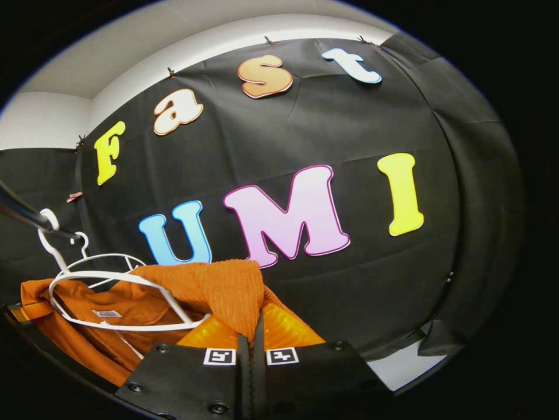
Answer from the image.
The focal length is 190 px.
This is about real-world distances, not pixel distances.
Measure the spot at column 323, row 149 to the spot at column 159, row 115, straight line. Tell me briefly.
Around 0.693m.
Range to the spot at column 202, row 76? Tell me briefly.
0.582m.
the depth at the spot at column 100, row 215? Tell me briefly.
0.613m from the camera.
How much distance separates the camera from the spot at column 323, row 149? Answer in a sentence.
It's about 0.557m away.
